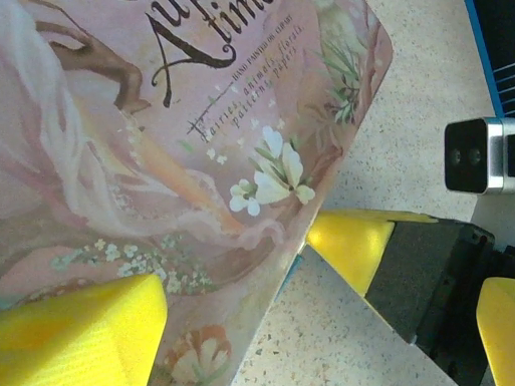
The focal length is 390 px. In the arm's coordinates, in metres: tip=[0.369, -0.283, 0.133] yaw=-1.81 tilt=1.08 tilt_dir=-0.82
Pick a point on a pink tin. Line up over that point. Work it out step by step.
Pink tin: pixel (145, 114)
Where the gripper would land: (227, 296)
Error right in the image ≈ -0.035 m
Error up in the image ≈ 0.049 m
Image right, in the arm's axes = (cos(yaw), sin(yaw)) = (cos(-1.81), sin(-1.81)) = (-0.237, -0.972)
Image up, in the arm's axes = (-sin(yaw), cos(yaw)) = (0.972, -0.237)
Move = error right × image right + error up × image up = -0.035 × (-0.237, -0.972) + 0.049 × (0.972, -0.237) = (0.056, 0.022) m
Target = tip + move = (0.369, -0.283) + (0.056, 0.022) = (0.425, -0.261) m
Length of the move = √(0.056² + 0.022²) = 0.060 m
Lined up to begin with (within 0.02 m)? 0.060 ≥ 0.02, so no
